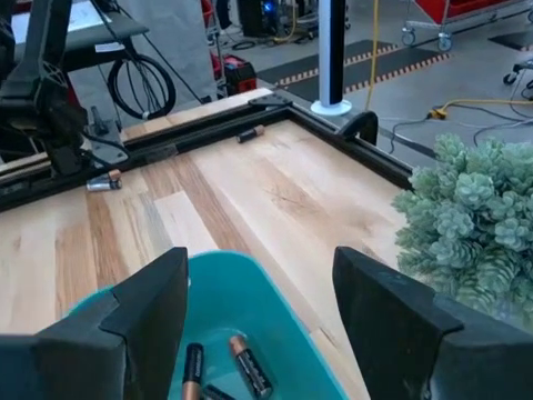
Query: vertical offset of the copper-topped Duracell battery at (258, 382) from the tool axis in the end effector's frame, in millimeters? Roughly is fine.
Result: down by 152
Query: Is the gap between the fingertips and the plant smaller than 300 mm?
Result: Yes.
Query: Forward gap along the gripper's axis between gripper tips and the copper-topped Duracell battery at (258, 382), in millimeters? Roughly is fine. Number only.
Result: 95
